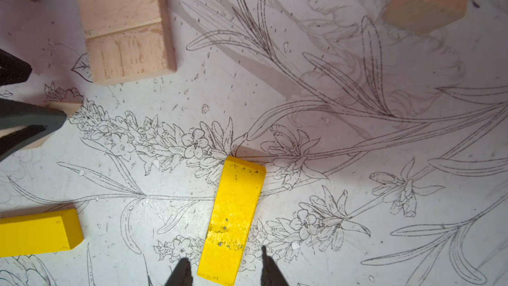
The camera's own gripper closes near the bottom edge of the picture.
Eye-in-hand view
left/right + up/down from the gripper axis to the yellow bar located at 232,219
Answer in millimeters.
3 right and 25 down
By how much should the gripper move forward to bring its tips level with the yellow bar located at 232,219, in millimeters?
56
